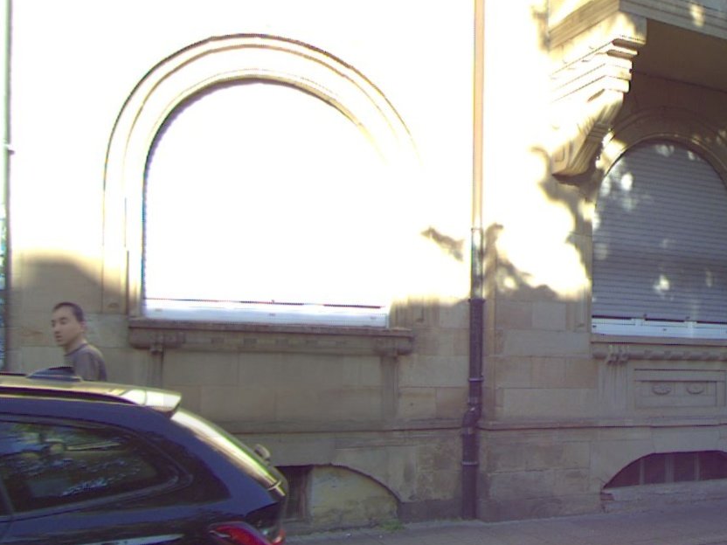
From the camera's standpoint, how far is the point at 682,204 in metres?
8.81

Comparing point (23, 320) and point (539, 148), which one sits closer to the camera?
point (23, 320)

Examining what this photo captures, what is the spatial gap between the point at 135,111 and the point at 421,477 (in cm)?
367

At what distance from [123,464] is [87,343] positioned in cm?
266

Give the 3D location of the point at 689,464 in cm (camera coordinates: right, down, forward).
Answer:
(343, 194, 855)

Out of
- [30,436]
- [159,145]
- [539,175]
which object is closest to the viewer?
[30,436]

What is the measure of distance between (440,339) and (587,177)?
7.04 ft

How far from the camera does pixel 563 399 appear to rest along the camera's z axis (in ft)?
25.7

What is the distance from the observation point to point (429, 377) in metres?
7.77

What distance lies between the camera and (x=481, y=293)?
783cm

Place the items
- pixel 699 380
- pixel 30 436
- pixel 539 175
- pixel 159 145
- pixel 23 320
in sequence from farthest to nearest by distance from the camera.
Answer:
pixel 699 380
pixel 539 175
pixel 159 145
pixel 23 320
pixel 30 436

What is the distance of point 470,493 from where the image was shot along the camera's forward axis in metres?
7.62

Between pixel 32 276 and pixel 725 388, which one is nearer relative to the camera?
pixel 32 276

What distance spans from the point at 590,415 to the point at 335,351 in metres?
2.48

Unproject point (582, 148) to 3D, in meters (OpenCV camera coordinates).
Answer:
(2.00, -1.10, 7.75)

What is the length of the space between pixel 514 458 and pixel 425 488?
0.83 m

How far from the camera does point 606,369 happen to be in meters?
8.04

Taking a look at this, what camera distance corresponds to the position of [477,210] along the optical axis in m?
7.95

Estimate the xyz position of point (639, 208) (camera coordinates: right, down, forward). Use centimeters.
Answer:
(285, -66, 867)

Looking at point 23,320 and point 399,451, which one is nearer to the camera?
point 23,320

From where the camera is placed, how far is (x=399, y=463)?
7.55 metres

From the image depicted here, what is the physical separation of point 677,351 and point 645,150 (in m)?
2.05

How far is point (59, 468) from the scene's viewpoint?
3.52 meters
